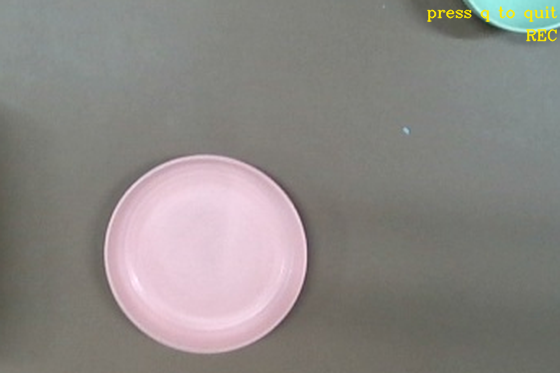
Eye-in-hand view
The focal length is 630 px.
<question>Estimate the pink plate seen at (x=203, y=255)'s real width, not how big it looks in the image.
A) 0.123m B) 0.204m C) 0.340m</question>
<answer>B</answer>
